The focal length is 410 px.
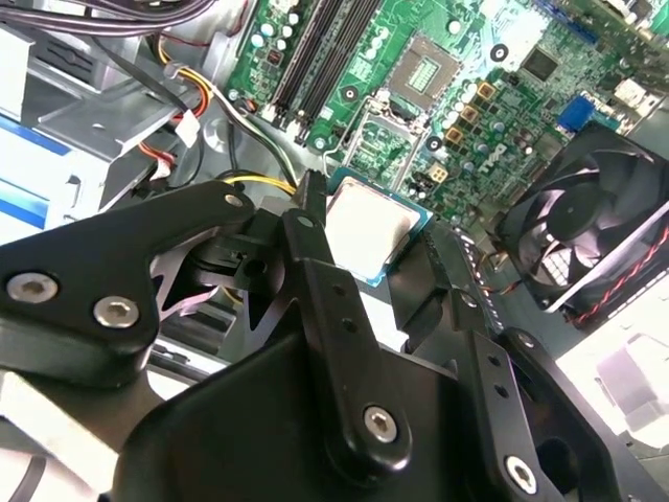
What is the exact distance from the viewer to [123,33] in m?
0.22

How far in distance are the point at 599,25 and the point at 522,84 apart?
0.07 metres

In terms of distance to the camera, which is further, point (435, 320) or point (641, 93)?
point (641, 93)

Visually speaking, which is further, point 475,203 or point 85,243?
point 475,203

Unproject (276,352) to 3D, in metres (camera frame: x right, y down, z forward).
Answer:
(-0.010, 0.019, 0.074)

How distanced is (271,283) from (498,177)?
27.5 centimetres

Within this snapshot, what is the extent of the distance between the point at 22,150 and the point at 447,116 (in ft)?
0.84

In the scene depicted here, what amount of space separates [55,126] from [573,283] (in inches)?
10.23

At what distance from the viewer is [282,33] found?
0.27 m

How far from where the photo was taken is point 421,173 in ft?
1.08

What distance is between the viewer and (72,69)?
29.9cm

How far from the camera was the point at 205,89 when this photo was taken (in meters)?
0.28

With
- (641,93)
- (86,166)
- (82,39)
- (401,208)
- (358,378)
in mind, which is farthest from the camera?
(641,93)

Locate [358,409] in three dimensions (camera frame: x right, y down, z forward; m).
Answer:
(0.004, 0.024, 0.063)

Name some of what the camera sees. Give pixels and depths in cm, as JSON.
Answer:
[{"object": "socket", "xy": [423, 70], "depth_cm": 28.7}, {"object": "fan", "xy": [584, 225], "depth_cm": 22.6}, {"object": "cpu", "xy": [373, 228], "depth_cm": 14.7}]

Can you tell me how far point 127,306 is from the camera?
0.07m

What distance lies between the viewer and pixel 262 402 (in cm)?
6.5

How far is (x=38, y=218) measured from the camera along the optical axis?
18.5 cm
